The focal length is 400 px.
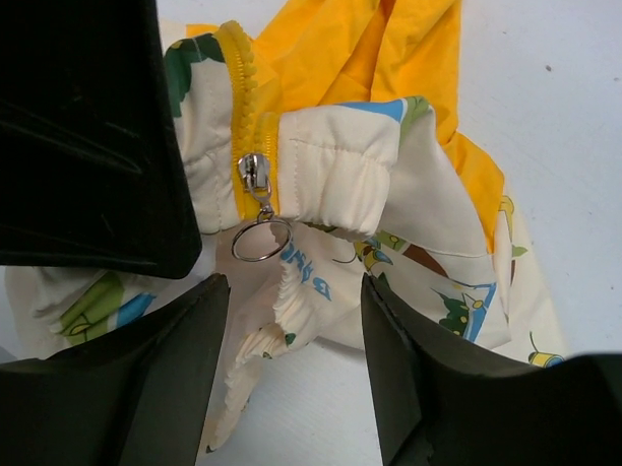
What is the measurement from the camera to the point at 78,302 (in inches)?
4.01

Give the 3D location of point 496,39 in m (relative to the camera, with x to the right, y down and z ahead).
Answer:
(0.181, -0.189, 0.388)

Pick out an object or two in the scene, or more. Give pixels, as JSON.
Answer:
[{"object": "ring", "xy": [260, 240]}]

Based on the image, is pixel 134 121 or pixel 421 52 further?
pixel 421 52

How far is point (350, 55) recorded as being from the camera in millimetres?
333

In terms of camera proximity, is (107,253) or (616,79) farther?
(616,79)

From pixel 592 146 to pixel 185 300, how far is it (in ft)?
1.350

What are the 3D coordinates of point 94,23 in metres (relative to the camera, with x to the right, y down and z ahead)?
(-0.038, -0.037, 0.069)

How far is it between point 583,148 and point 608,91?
0.072 m

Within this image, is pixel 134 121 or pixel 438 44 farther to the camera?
pixel 438 44

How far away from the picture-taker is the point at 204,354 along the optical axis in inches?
4.61

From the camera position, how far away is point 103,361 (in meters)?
0.069

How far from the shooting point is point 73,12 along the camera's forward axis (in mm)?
67

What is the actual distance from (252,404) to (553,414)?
0.280m

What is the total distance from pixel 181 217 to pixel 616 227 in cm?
40.3

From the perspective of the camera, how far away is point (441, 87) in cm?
33.4

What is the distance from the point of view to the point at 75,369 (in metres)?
0.061

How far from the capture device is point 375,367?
0.389ft
